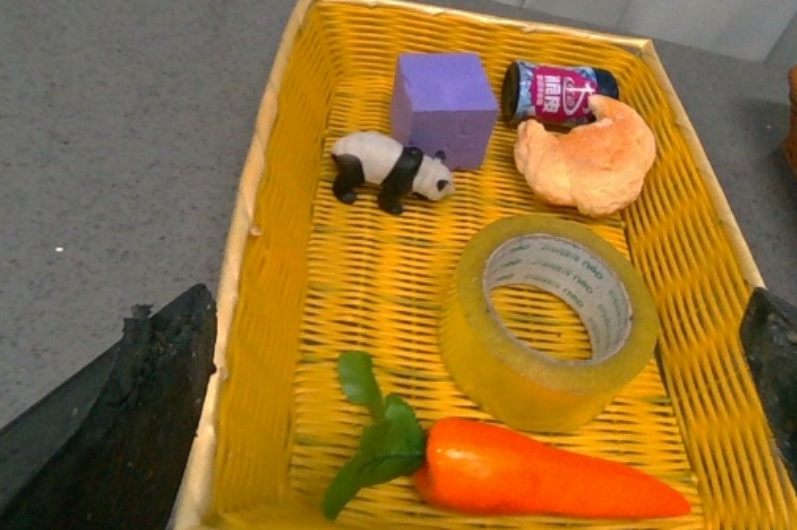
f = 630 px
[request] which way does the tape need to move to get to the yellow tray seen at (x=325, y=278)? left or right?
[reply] left
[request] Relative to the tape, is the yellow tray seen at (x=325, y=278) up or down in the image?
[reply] up
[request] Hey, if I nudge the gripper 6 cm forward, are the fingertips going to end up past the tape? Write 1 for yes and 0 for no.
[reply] 0
